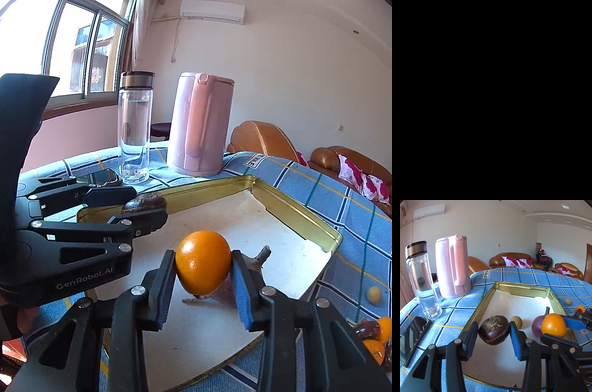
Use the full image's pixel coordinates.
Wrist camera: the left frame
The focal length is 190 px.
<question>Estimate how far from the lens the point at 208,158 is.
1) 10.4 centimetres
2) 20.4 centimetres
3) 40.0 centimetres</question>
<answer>3)</answer>
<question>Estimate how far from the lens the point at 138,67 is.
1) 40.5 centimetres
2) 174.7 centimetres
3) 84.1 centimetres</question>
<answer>2)</answer>
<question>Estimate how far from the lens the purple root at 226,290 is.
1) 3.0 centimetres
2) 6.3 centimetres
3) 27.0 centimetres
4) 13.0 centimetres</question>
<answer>4)</answer>
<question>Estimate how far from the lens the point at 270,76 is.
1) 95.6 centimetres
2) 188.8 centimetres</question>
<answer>2)</answer>
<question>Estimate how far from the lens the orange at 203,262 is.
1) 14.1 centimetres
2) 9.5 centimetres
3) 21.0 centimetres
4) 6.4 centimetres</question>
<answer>2)</answer>
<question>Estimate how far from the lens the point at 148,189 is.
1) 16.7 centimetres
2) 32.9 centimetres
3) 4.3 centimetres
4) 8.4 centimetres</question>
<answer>2)</answer>
